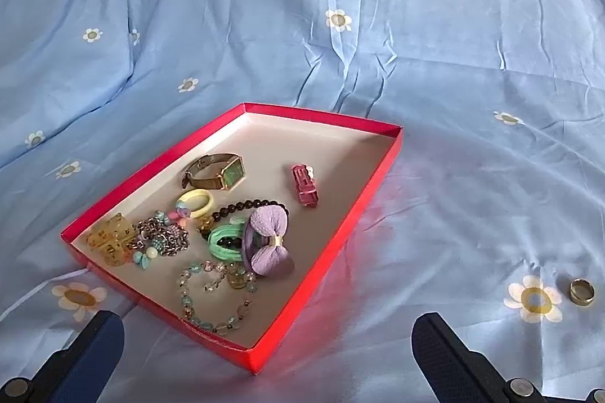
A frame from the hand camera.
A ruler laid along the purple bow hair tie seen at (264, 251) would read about 4.7 cm.
